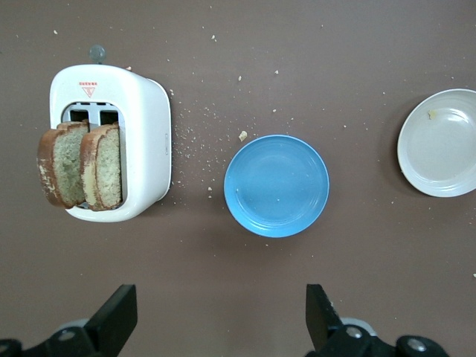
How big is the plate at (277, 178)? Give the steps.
Physical size ≈ 19.7 cm
Opposite edges: (240, 222), (313, 149)
Size in the image = √((313 - 240)² + (222 - 149)²) = 103 px
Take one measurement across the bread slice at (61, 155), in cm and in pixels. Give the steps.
Physical size ≈ 10.3 cm
Opposite edges: (59, 205), (63, 122)
Size in the image = √((63 - 59)² + (205 - 122)²) = 83 px
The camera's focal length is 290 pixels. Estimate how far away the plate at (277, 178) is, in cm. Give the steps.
Depth = focal length · physical size / size in the image = 290 · 19.7 / 103 = 55.5 cm
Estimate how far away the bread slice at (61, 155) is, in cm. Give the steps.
Depth = focal length · physical size / size in the image = 290 · 10.3 / 83 = 36.0 cm
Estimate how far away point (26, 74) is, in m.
0.53
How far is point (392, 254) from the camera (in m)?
0.59
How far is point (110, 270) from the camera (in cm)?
60.5
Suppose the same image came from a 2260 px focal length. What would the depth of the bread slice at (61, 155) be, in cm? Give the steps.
Depth = focal length · physical size / size in the image = 2260 · 10.3 / 83 = 280.5 cm
